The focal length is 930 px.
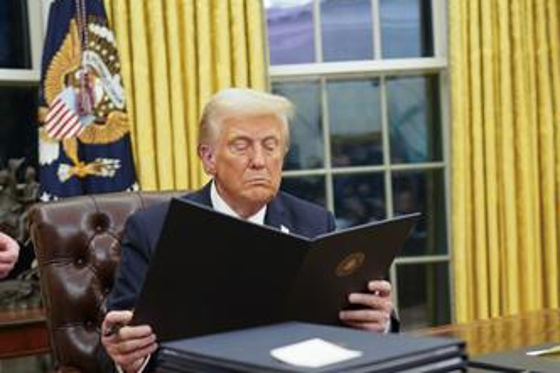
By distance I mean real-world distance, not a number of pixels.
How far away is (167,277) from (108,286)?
1.04 metres

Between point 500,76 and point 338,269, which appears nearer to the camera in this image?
point 338,269

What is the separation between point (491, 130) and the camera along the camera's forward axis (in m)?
4.77

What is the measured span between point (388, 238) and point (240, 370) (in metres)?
0.68

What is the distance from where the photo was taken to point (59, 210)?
8.41 ft

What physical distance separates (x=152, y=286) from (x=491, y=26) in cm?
359

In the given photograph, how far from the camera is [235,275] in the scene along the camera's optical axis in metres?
1.59

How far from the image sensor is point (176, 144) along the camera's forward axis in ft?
14.6

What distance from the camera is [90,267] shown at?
8.40 ft

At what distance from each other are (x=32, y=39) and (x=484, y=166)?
235 centimetres

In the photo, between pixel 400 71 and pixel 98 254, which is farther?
pixel 400 71

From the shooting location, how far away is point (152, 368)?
6.69 feet

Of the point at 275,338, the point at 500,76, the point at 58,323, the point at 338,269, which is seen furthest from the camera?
the point at 500,76

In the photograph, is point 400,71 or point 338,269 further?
point 400,71

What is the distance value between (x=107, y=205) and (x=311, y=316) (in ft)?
3.52

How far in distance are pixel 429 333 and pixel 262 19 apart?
9.21 feet

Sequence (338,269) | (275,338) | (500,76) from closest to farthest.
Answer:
(275,338) → (338,269) → (500,76)

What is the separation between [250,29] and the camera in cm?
459

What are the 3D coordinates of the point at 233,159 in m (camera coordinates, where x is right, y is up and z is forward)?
(-0.11, 0.06, 2.30)

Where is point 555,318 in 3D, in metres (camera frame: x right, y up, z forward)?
(0.71, -0.34, 2.36)

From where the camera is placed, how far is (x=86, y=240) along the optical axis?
8.41ft

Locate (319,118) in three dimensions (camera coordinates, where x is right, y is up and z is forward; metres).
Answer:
(0.21, 0.36, 4.99)

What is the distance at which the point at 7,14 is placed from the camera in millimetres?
4579
